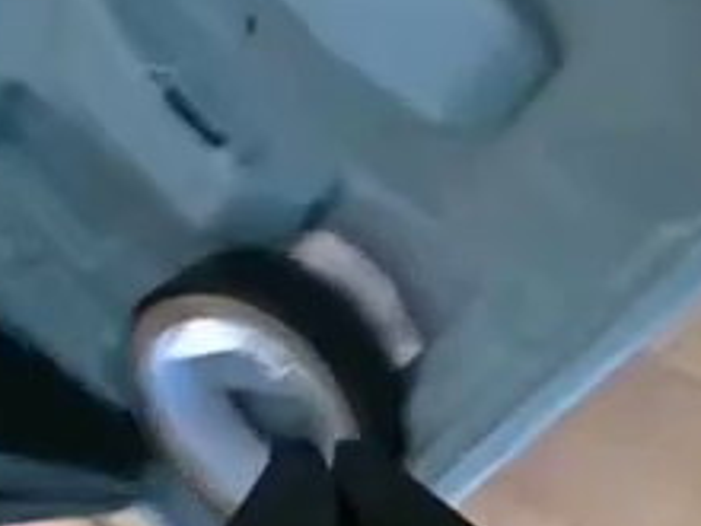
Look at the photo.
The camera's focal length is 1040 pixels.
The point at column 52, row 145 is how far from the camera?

0.157 meters

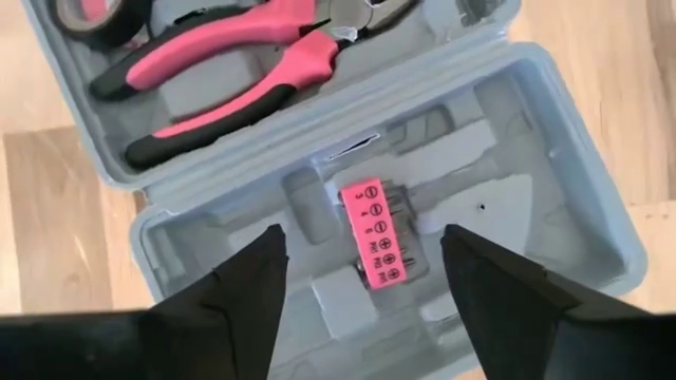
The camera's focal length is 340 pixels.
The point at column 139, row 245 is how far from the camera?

0.151 meters

